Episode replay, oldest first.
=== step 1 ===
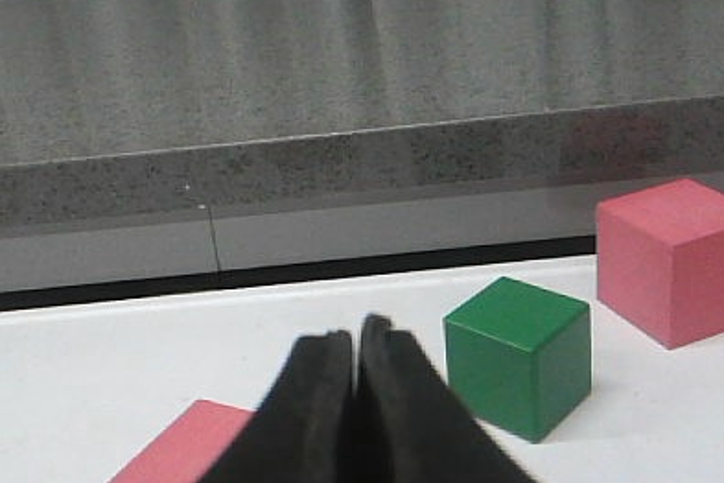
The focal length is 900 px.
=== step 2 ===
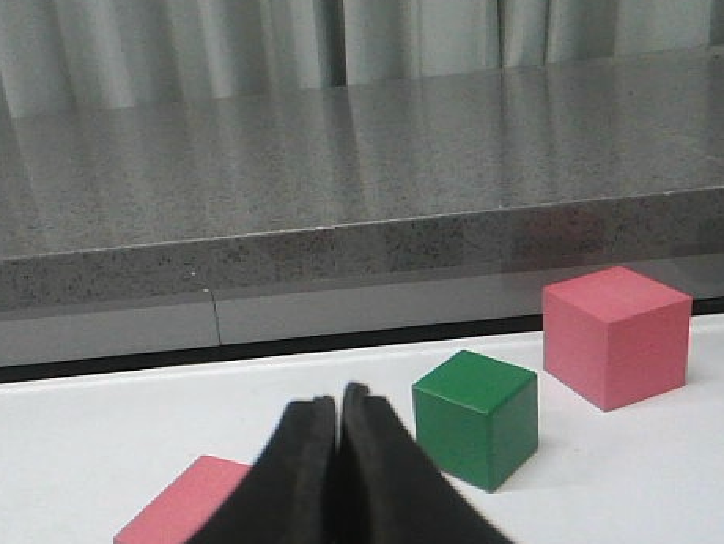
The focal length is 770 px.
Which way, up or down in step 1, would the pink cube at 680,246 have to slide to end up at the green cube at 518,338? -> Down.
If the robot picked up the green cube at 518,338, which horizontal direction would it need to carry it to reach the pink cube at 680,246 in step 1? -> Right.
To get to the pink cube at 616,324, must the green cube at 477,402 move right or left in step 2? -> Right.
